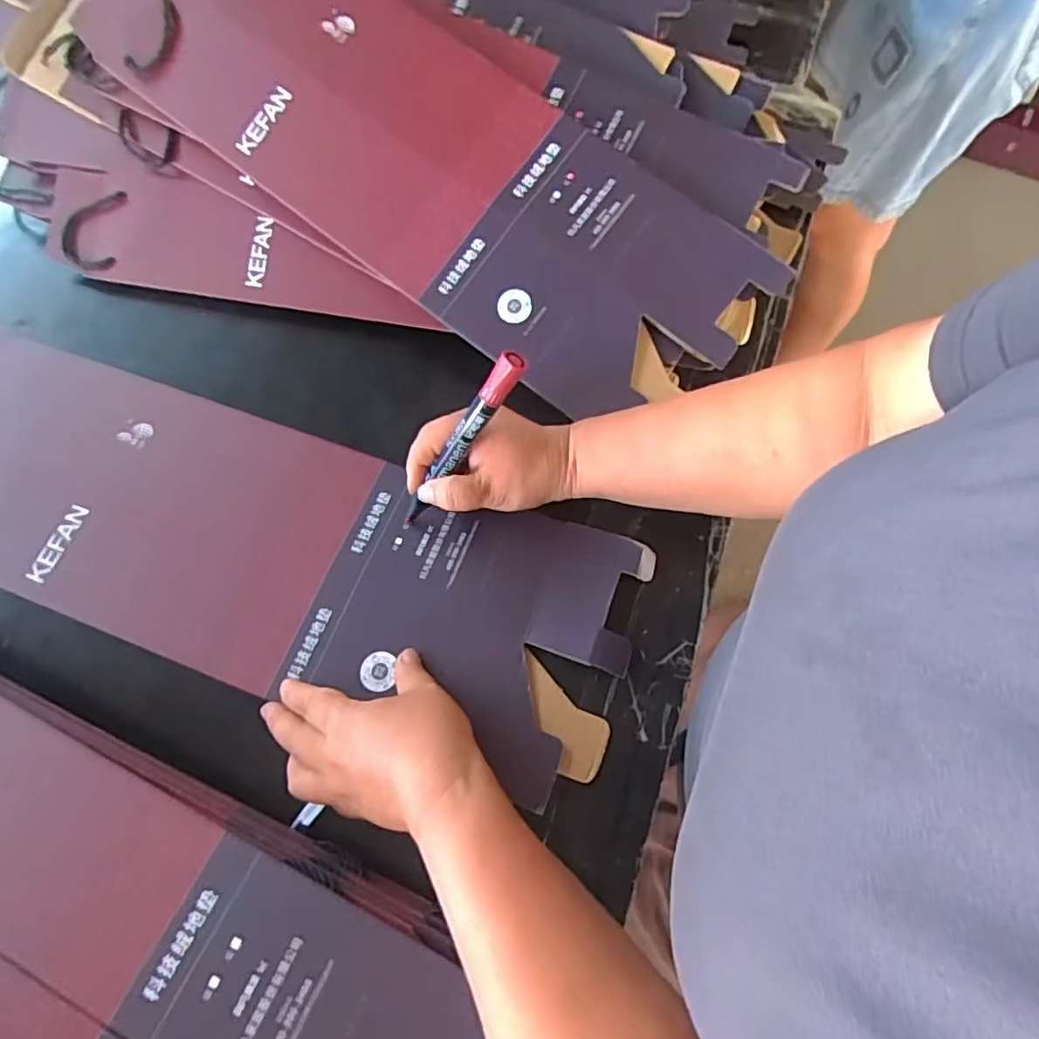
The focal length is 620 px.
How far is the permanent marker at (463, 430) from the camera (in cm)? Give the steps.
Edge pixels: (518, 354), (410, 523)
Real size parallel to the image plane ≈ 13.6 cm
Size in the image = √((518 - 410)² + (523 - 354)²) = 201 px
Depth = focal length · real size / size in the image = 620 · 13.6 / 201 = 42.0 cm
